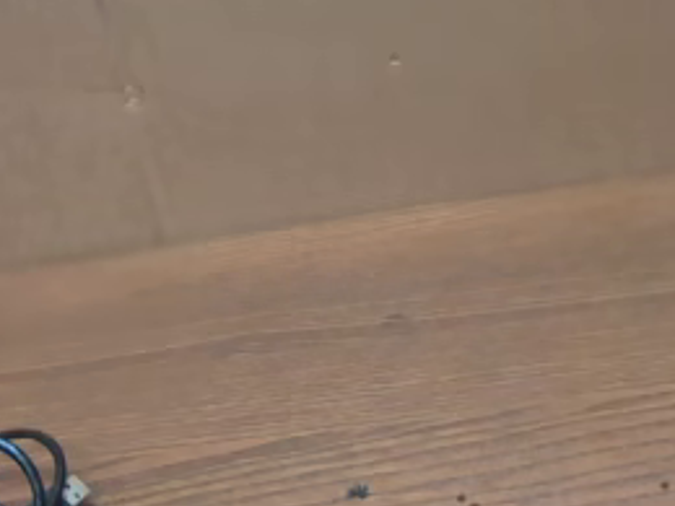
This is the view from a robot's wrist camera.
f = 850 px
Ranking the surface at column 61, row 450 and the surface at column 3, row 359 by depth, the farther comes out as the surface at column 3, row 359.
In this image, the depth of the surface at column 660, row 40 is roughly 58.3 cm.
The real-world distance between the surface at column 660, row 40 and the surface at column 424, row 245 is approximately 22.2 cm.
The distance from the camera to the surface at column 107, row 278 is 62.1 cm.
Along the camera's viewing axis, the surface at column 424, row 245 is 58.0 cm out.
